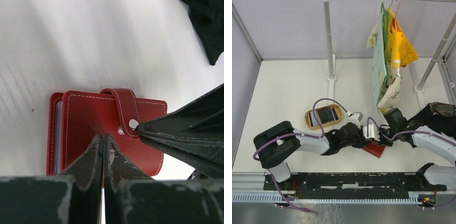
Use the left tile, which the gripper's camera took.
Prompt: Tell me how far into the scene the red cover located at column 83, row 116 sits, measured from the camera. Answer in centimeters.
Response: It's about 14.6 centimeters away.

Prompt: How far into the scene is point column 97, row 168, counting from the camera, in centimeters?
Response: I'd estimate 8.6 centimeters.

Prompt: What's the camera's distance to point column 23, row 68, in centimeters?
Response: Estimated at 13.7 centimeters.

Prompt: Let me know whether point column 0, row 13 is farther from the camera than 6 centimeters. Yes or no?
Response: Yes

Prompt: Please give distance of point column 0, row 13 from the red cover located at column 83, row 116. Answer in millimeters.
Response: I'd say 82 millimeters.

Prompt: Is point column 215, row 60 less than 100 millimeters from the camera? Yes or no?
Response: No

